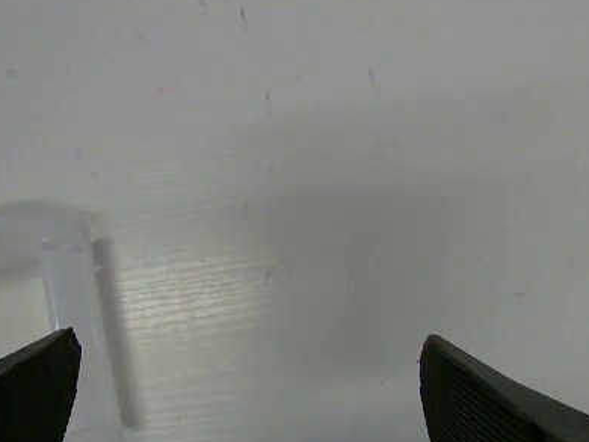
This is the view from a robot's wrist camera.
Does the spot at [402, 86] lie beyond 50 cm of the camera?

no

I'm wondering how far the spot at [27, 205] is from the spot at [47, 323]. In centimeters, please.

Close to 6.9 cm.

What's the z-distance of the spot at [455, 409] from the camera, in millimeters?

Maybe 117 mm.

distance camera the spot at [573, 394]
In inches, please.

The depth is 12.9 in.

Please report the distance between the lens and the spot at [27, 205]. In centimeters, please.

Close to 33.4 cm.

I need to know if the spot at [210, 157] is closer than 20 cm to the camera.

no

